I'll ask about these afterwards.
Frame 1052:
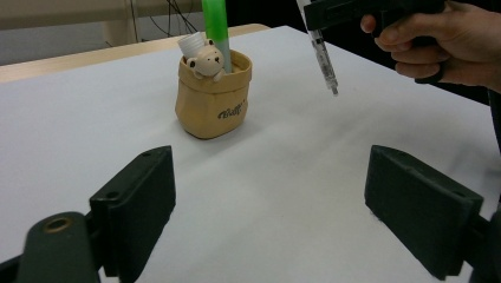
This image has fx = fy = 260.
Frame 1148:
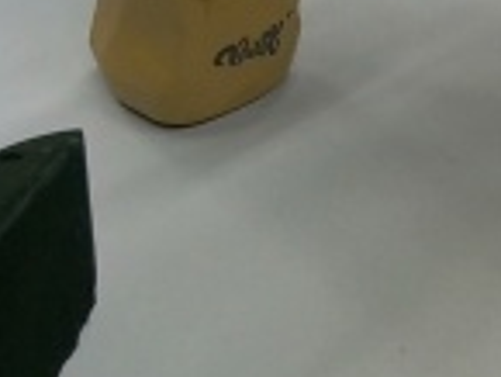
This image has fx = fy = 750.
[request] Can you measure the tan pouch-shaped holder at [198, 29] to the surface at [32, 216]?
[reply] 19.2 centimeters
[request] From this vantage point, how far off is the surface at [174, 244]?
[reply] 25.6 centimeters
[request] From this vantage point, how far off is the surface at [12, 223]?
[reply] 7.8 centimeters
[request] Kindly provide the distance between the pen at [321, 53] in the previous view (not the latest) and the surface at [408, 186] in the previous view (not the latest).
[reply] 21.1 centimeters
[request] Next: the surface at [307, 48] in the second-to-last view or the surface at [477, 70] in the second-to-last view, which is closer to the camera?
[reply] the surface at [477, 70] in the second-to-last view
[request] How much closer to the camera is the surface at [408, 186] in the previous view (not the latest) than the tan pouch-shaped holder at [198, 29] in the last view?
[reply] 18.6 centimeters
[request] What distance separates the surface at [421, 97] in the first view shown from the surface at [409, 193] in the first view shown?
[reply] 46.7 centimeters
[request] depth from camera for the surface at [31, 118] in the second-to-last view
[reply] 28.0 centimeters
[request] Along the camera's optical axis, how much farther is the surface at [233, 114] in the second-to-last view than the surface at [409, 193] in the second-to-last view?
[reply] 20.7 centimeters
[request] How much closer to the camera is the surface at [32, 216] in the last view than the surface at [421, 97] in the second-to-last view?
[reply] 37.4 centimeters
